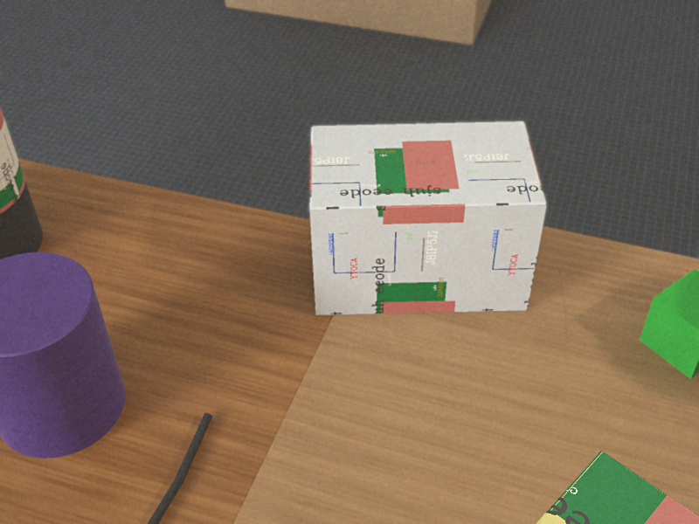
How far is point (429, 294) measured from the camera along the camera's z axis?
1.515ft

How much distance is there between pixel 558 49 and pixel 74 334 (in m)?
2.017

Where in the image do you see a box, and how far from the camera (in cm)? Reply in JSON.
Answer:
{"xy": [424, 217], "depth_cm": 42.5}

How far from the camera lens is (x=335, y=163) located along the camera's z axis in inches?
17.43

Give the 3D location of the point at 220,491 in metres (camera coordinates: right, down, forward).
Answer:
(-0.057, 0.102, 0.398)

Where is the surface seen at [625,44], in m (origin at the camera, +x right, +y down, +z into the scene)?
(0.684, -0.541, 2.219)

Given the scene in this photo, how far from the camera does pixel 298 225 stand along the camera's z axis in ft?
1.718

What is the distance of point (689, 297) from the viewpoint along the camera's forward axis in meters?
0.434

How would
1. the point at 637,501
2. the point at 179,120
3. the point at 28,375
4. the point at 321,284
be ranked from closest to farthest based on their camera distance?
the point at 637,501
the point at 28,375
the point at 321,284
the point at 179,120

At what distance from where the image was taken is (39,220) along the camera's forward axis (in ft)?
1.739

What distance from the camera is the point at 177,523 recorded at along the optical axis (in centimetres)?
38.7

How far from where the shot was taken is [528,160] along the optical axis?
0.443 metres

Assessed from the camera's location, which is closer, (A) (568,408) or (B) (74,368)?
(B) (74,368)

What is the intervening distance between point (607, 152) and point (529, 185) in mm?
1562

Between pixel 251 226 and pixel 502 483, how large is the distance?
0.214 m

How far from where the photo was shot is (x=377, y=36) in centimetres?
226.1

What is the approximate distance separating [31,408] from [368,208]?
0.174 m

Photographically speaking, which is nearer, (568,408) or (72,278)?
(72,278)
